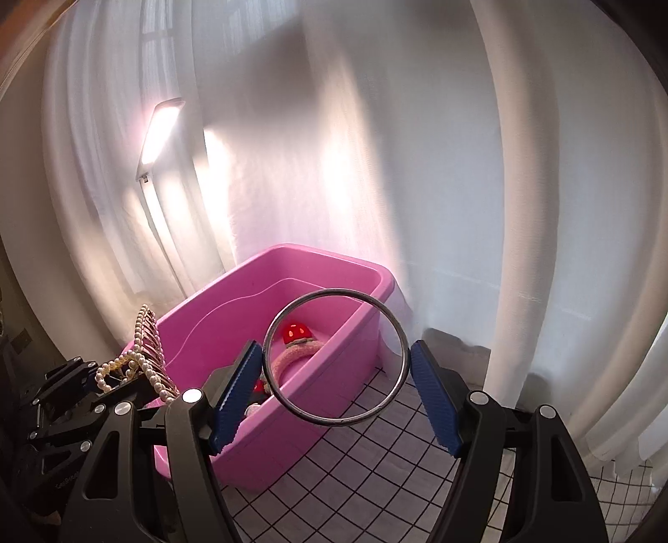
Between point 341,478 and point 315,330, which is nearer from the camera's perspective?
point 341,478

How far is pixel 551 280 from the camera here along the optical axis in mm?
141

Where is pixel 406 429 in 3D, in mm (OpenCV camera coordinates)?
(104, 214, 329)

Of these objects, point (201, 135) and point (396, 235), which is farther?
point (201, 135)

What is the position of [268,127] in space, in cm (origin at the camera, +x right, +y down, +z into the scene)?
(-10.8, -25.0, 34.2)

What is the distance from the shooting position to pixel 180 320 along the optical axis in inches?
13.48

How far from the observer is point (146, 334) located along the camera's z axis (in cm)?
13.7

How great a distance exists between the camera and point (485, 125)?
0.652ft

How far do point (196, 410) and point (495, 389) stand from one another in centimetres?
27.3

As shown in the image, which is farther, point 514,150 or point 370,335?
point 370,335

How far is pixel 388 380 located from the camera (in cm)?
40.9

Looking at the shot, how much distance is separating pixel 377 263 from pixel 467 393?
28.8 cm

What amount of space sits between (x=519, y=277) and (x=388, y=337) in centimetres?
24.0

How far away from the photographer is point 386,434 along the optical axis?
0.33m

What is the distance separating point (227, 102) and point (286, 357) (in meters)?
0.45

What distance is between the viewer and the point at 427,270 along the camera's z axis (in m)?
0.31

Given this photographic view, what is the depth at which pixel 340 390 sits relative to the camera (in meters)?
0.33

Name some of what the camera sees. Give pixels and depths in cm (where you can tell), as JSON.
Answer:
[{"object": "metal bangle", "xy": [334, 359]}, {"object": "lit lamp", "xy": [161, 130], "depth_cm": 27.2}, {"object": "table", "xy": [376, 460], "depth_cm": 29.7}, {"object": "red ornament", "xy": [297, 332], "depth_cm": 48.4}, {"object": "fuzzy pink scrunchie", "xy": [292, 355], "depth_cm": 45.5}]
